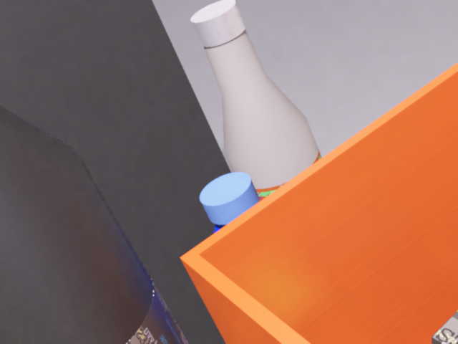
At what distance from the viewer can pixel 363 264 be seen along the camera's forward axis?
15.89 inches

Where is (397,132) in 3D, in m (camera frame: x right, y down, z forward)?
(0.090, -0.021, 0.390)

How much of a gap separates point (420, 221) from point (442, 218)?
0.02 metres

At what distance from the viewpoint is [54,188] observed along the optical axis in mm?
309

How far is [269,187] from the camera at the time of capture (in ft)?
1.59

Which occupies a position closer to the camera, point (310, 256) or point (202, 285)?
point (202, 285)

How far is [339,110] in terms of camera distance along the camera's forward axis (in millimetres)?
2607

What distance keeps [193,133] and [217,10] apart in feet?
1.07

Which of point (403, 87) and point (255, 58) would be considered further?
point (403, 87)

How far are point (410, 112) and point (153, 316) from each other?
171mm

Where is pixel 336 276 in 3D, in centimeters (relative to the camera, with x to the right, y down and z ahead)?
(5.8, 5.7, 39.6)

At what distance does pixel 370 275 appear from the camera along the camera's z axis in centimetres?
40.8

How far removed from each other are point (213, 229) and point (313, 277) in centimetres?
42.0

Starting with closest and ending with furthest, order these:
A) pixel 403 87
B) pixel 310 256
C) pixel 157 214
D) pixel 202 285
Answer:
pixel 202 285, pixel 310 256, pixel 157 214, pixel 403 87

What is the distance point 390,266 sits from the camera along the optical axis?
41.4 centimetres

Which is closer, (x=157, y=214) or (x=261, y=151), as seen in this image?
(x=261, y=151)

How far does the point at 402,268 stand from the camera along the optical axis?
419 mm

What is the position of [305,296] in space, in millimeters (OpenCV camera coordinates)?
(41, 66, 389)

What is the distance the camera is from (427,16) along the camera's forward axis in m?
2.99

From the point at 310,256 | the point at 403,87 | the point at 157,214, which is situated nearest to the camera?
the point at 310,256

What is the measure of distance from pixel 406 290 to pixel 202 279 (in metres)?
0.15

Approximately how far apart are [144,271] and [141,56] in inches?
15.30

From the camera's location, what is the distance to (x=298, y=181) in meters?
0.37
